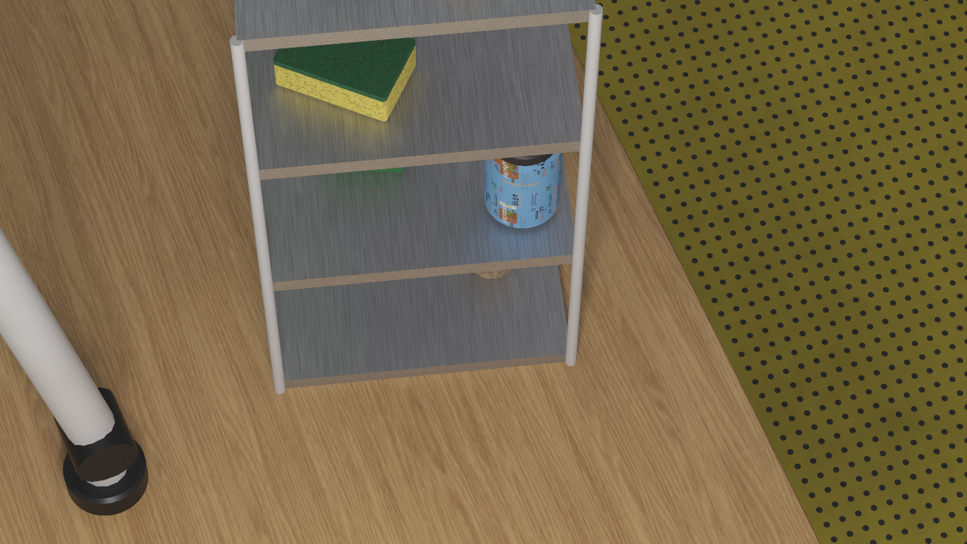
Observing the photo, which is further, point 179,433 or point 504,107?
point 179,433

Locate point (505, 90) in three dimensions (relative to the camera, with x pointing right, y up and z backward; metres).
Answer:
(0.020, 0.168, -2.404)

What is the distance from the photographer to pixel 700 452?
8.768 feet

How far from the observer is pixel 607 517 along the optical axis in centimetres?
263.3

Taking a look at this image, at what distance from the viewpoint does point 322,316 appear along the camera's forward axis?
2735 millimetres

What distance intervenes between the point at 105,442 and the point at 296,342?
274 mm

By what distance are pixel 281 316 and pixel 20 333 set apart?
46.5 centimetres

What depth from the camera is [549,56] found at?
242.5 cm

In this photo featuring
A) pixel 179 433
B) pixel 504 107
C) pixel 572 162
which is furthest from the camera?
pixel 572 162

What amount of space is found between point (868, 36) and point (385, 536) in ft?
5.08

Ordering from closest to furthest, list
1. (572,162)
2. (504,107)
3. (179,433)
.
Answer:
(504,107), (179,433), (572,162)

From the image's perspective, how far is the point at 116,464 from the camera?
255.8 centimetres

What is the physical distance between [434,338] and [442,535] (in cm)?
22.0

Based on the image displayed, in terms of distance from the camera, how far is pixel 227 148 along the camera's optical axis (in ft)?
9.40

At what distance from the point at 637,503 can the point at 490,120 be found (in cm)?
47.8

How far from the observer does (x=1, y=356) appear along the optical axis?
2726 mm

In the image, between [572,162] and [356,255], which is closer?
[356,255]

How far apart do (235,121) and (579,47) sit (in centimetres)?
107.1

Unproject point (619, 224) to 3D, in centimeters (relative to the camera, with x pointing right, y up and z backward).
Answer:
(14.7, 5.2, -281.7)

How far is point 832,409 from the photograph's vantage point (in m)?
3.54

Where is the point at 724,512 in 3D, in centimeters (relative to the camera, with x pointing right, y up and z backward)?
(24.5, -24.4, -263.7)

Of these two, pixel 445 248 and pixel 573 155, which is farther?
pixel 573 155

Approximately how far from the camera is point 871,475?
3.49 m
